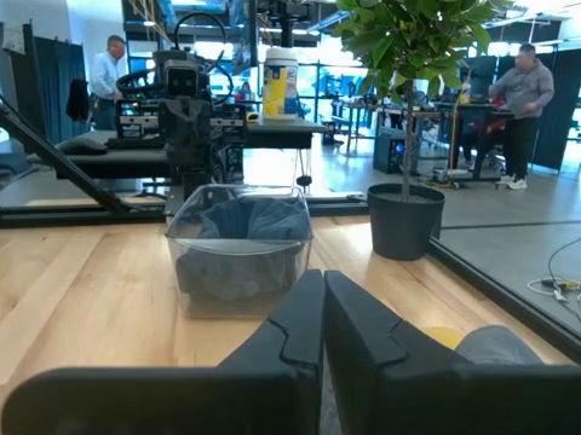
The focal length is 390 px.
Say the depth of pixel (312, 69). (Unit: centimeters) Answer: Roughly 449.1cm.
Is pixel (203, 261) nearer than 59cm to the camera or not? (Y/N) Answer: Y
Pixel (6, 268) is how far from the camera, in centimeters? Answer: It's 53.9cm away.
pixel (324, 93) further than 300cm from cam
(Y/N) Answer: Y
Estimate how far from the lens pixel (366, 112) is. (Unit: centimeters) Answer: It's about 487.6cm away.
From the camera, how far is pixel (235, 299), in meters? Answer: Its depth is about 0.421m.
